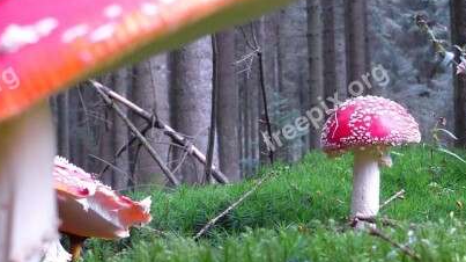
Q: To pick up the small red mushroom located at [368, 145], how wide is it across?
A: ~7.6 cm
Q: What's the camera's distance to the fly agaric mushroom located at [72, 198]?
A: ~50.4 cm
